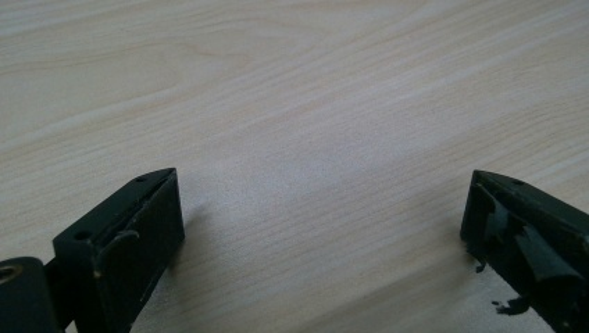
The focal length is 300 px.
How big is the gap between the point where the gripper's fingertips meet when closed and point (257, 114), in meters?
0.038

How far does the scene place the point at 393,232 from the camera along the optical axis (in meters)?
0.100

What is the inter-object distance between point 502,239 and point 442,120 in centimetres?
6.0

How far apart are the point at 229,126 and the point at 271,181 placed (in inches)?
1.14

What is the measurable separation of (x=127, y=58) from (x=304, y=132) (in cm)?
8.9

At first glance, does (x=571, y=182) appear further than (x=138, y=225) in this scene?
Yes

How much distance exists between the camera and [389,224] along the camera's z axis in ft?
0.331

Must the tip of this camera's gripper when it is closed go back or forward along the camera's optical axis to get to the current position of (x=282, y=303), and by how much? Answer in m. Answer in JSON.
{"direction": "back", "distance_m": 0.022}

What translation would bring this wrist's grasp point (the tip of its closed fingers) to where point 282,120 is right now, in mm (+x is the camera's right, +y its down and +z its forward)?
(-14, -26, 6)

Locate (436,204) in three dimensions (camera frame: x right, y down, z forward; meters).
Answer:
(0.049, 0.013, 0.104)

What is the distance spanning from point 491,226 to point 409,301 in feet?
0.111

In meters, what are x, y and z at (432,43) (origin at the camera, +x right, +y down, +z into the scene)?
(0.063, -0.056, 0.137)

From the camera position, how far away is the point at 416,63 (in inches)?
5.19

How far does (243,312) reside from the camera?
9.0 cm

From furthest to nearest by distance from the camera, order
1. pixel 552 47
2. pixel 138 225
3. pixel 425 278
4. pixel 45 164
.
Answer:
1. pixel 552 47
2. pixel 45 164
3. pixel 425 278
4. pixel 138 225

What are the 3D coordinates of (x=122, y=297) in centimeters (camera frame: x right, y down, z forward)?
(-3.7, 2.8, 6.4)

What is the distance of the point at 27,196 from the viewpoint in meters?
0.108

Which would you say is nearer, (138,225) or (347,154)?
(138,225)

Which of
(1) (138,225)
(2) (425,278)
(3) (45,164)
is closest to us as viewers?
(1) (138,225)

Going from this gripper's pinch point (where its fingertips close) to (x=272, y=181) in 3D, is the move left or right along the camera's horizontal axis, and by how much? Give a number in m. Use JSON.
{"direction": "left", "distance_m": 0.017}

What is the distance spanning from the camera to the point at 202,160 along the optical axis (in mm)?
113

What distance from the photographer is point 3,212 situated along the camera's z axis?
4.15 inches

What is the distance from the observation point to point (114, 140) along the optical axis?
0.384 ft

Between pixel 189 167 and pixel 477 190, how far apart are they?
0.093 meters

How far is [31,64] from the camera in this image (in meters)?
0.135

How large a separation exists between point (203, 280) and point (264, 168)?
1.68 inches
